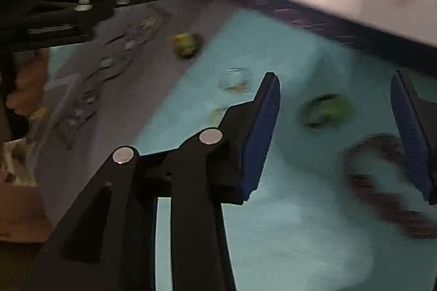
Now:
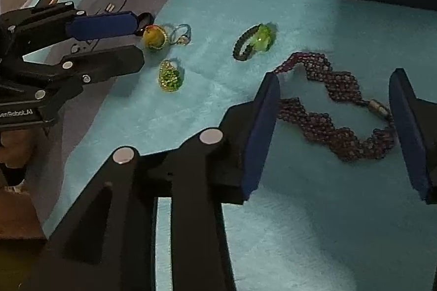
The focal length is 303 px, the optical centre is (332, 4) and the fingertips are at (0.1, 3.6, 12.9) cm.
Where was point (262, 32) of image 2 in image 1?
[339, 106]
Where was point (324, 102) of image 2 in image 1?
[395, 182]
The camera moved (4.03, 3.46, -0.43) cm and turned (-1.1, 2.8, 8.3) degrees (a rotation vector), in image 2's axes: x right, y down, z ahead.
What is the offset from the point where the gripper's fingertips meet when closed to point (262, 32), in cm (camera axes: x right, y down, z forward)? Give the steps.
In image 1: (339, 106)
Lens distortion: small
Corrected for the turn = (339, 106) rotated by (1.1, -2.8, -8.3) degrees = (338, 98)
Parallax in x = 338 - 262 = 76 px
Pixels from centre = 338 - 332 = 6 px
Depth = (focal length * move right - pixels from centre * move ahead) / parallax = (303 * 4.03 - 6 * (-0.43)) / 76 = (1221.09 - (-2.58)) / 76 = 1223.67 / 76 = 16.1 cm
Right of the camera = (x - centre x) * depth / focal length = (262 - 332) * 16.1 / 303 = -3.7 cm
Down from the camera = (y - centre y) * depth / focal length = (32 - 4) * 16.1 / 303 = 1.5 cm
Offset = (right, down, depth) - fingertips = (-3.7, 1.5, 16.1) - (0.1, 3.6, 12.9) = (-3.8, -2.1, 3.2) cm
Would closing now pinch that exact spot? no
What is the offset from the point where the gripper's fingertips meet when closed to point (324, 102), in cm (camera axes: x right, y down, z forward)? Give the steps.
In image 1: (395, 182)
Lens distortion: too large to triangulate
Estimated depth ≈ 13.7 cm
Right of the camera ≈ -0.4 cm
Down from the camera ≈ 4.6 cm
Offset = (right, down, depth) - fingertips = (-0.4, 4.6, 13.7) - (0.1, 3.6, 12.9) = (-0.5, 1.0, 0.8) cm
Would closing now pinch that exact spot? maybe
